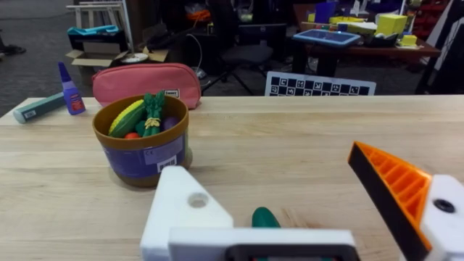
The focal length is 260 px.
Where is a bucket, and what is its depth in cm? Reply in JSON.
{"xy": [143, 151], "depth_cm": 35.4}
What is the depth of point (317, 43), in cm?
139.9
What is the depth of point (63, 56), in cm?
384.4
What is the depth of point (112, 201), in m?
0.38
